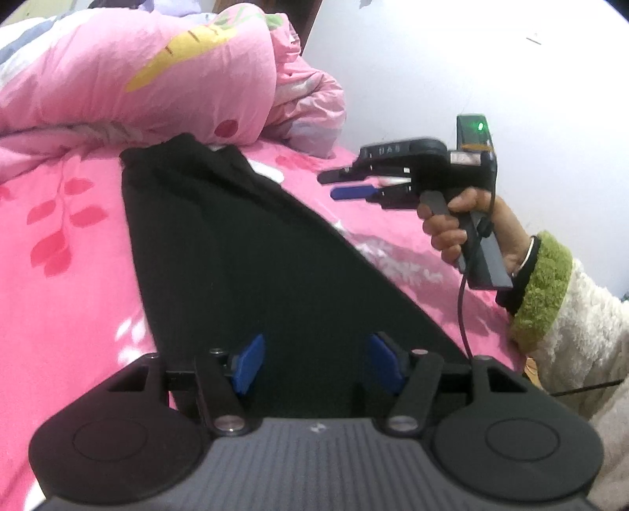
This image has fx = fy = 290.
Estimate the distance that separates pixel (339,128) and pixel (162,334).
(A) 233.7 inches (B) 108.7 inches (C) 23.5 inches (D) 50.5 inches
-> C
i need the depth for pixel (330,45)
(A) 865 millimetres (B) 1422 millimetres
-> B
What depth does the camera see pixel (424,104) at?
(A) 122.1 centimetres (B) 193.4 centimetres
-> A
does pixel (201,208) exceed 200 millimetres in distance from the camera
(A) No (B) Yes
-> B
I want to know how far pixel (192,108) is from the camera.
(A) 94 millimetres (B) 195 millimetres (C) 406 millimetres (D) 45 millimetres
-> C
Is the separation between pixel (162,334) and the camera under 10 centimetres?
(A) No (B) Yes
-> A
